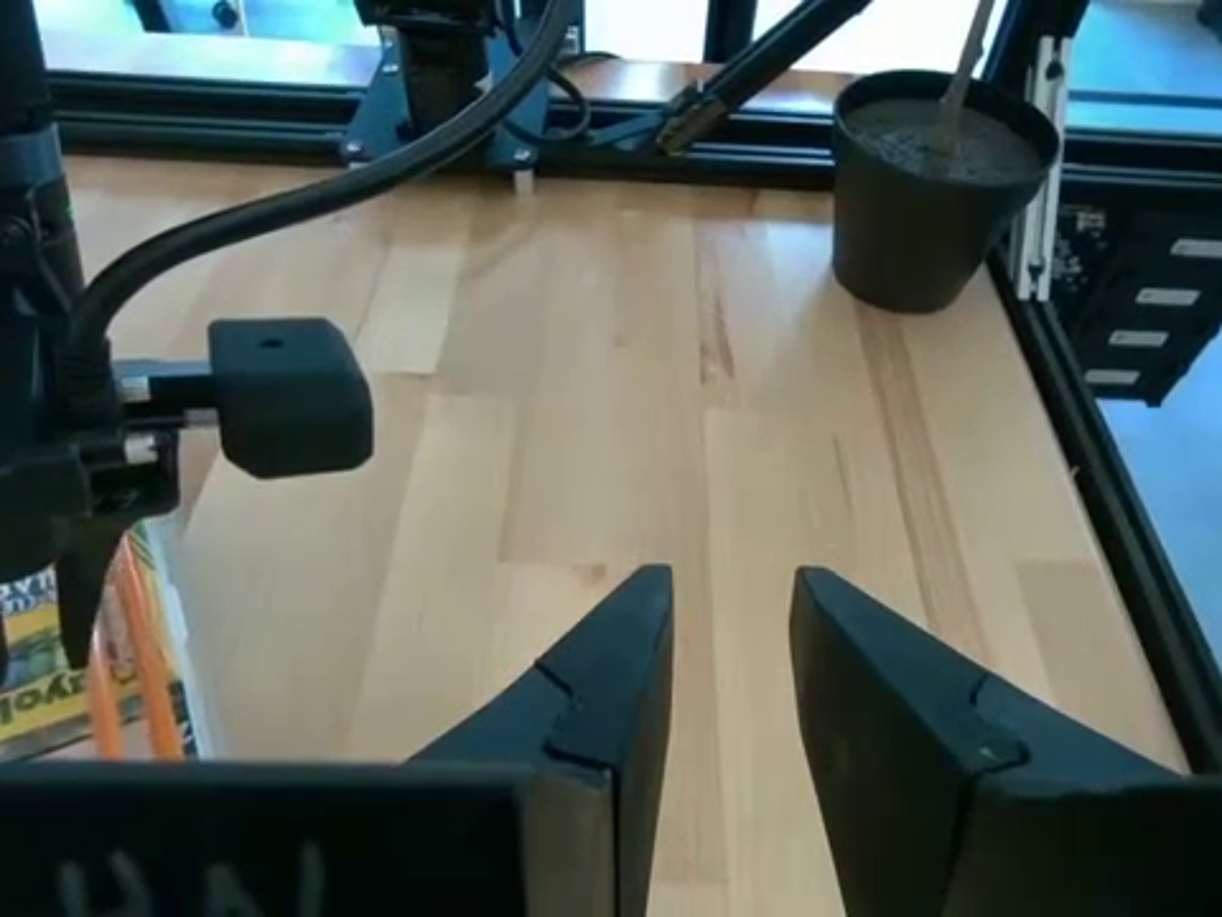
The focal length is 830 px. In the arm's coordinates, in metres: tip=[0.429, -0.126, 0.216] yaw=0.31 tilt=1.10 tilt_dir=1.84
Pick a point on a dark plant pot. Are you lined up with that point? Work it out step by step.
Dark plant pot: at (920, 217)
Where the gripper would land if lowered vertically: below the picture
Offset right in the picture ~ 0.135 m
Offset up in the picture ~ 0.323 m
Picture right, in the arm's axes = (cos(yaw), sin(yaw)) = (cos(0.31), sin(0.31)) = (0.952, 0.305)
Picture up, in the arm's axes = (-sin(yaw), cos(yaw)) = (-0.305, 0.952)
Move = offset right * picture right + offset up * picture up = 0.135 * (0.952, 0.305) + 0.323 * (-0.305, 0.952) = (0.030, 0.349) m
Goal = tip + move = (0.429, -0.126) + (0.030, 0.349) = (0.459, 0.223) m
Distance to move = sqrt(0.030**2 + 0.349**2) = 0.350 m
Lined up (within 0.02 m)? 0.350 >= 0.02, so no
